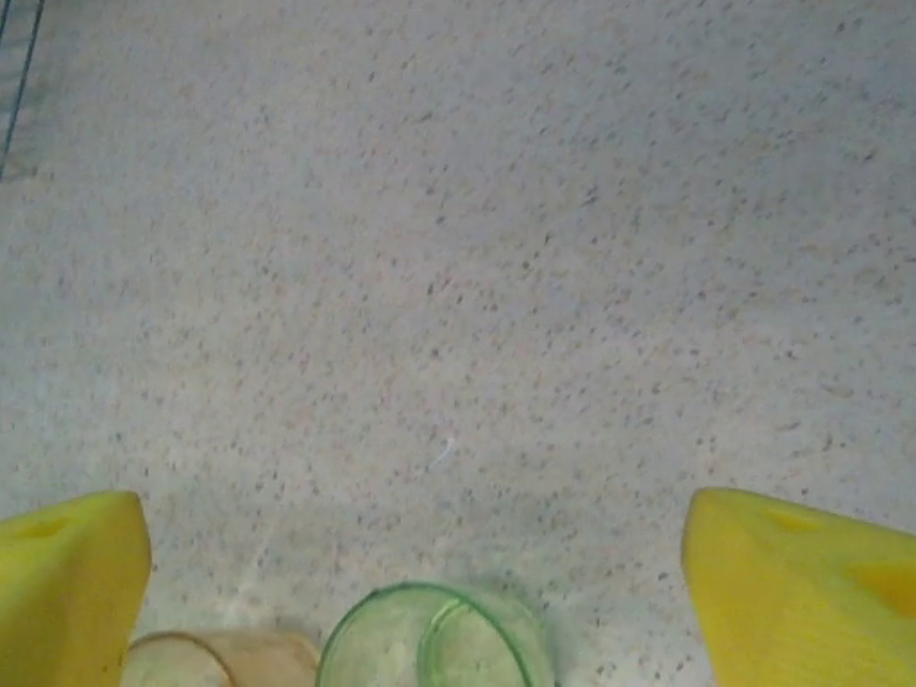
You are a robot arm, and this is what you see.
**wrist view, how much up or down to line the jaws with the green cup at (414,634)? Measure in centimeters.**
Down 19.8 cm.

**From the tips of the fingers, how far forward along the approach axis is the green cup at (414,634)? Measure in centimeters.**
12.7 cm.

